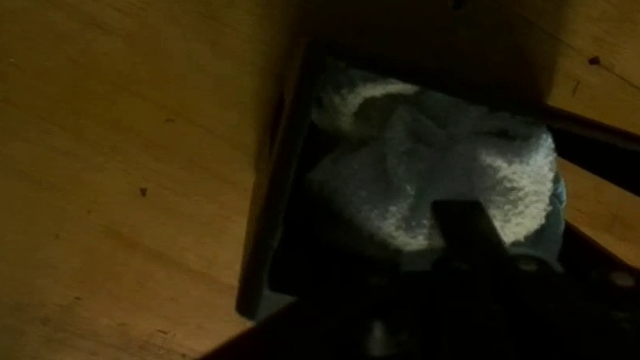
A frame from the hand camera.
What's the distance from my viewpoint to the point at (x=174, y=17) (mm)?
Approximately 266 mm.
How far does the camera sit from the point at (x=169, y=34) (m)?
Approximately 0.268 m.
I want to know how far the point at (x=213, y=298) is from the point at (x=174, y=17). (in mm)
Approximately 142 mm.
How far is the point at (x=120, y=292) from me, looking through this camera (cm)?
Approximately 30.3 cm.
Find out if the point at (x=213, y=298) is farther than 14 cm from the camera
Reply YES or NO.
YES.
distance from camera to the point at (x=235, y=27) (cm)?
Approximately 26.9 cm.
